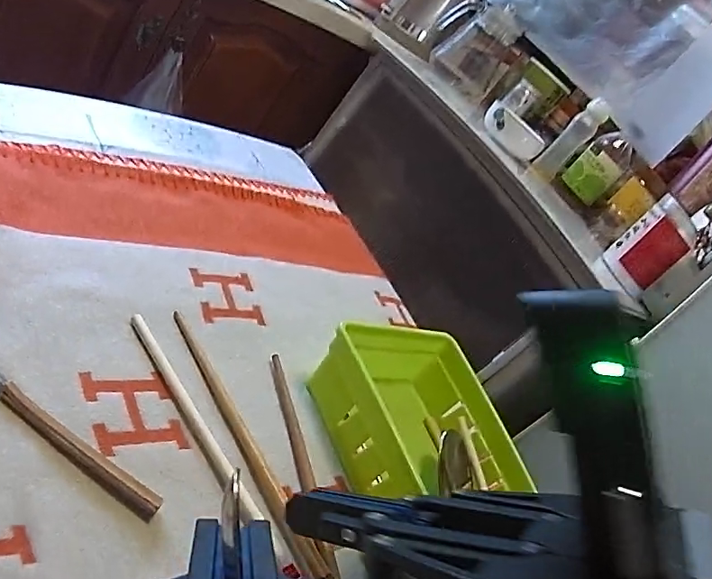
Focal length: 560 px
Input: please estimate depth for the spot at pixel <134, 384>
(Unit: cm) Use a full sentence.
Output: Along the camera's viewing axis, the spot at pixel <134, 384> is 23.3 cm out.
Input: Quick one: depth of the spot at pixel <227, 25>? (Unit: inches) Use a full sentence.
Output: The spot at pixel <227, 25> lies at roughly 30.7 in from the camera.
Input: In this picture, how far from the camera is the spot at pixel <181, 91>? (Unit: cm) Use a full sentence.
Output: The estimated depth of the spot at pixel <181, 91> from the camera is 82.4 cm.
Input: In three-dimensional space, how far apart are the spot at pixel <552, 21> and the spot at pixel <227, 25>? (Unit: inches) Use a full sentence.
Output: The Euclidean distance from the spot at pixel <552, 21> to the spot at pixel <227, 25> measures 25.5 in.
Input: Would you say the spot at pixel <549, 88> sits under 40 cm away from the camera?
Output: no
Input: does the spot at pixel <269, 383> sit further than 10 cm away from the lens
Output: yes
